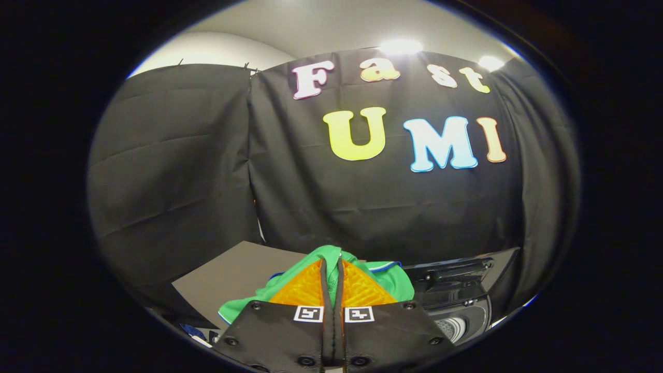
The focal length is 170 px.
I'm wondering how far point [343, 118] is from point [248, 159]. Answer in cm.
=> 59.3 cm
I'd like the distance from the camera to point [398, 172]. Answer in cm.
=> 78.8 cm, roughly.
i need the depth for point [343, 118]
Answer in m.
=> Close to 0.825 m.
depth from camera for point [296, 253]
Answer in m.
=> That's 0.388 m.
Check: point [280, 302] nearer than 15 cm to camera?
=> yes
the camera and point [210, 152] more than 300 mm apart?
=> yes
